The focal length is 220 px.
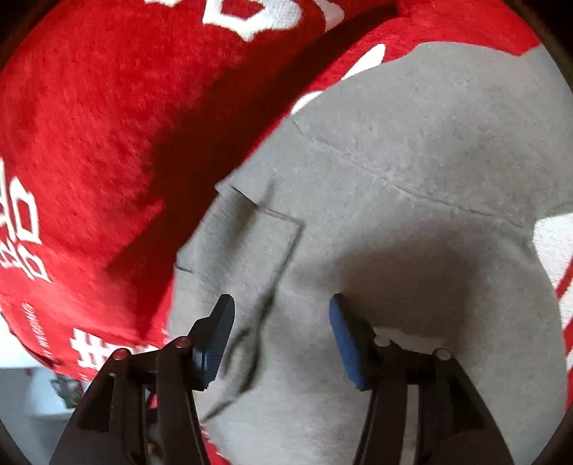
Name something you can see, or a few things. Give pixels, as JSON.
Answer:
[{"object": "grey garment", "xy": [394, 179]}]

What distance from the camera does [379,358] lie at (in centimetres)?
6.6

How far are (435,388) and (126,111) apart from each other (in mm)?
280

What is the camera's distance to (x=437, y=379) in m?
0.05

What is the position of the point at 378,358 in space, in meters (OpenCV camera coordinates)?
(0.034, 0.043, 0.067)

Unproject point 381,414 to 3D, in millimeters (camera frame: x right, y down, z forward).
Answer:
(27, 48, 42)

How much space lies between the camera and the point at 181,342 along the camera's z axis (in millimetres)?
74

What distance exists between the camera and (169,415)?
0.04 m

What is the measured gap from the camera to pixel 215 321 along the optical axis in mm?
93

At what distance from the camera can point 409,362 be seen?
0.06m

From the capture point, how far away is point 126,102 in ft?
0.45

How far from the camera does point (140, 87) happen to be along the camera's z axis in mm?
133
